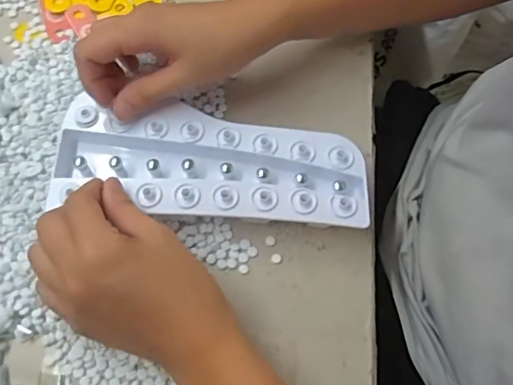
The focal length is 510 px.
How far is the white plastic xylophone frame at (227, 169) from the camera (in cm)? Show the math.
Edge pixels: (56, 153), (367, 171)
Real size ≈ 23.3 cm
Size in the image = √((367 − 56)² + (171 − 153)²) = 312 px
Depth = focal length × real size / size in the image = 510 × 23.3 / 312 = 38.1 cm
